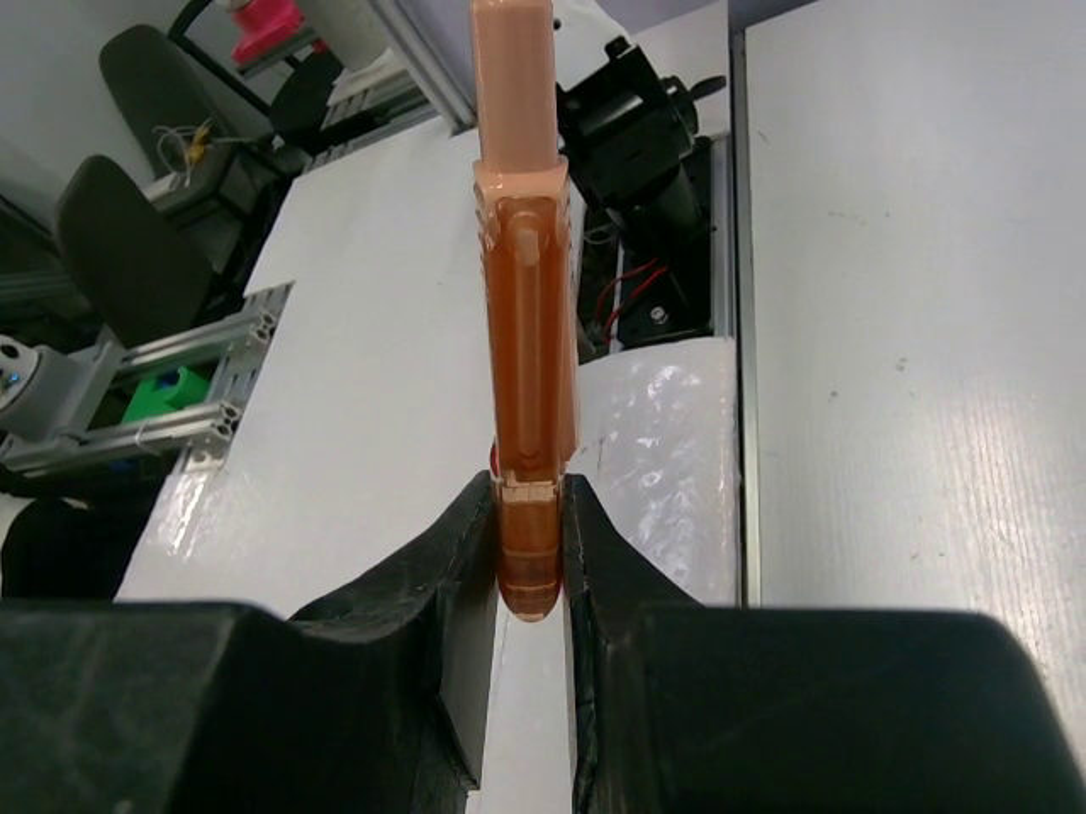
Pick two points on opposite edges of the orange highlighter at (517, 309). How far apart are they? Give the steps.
True size ≈ 1.2 cm
Edge pixels: (487, 311), (570, 307)
Apparent size = √((570 − 487)² + (311 − 307)²) = 83 px
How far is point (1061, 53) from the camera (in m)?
0.44
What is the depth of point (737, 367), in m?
0.43
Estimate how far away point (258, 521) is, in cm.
58.6
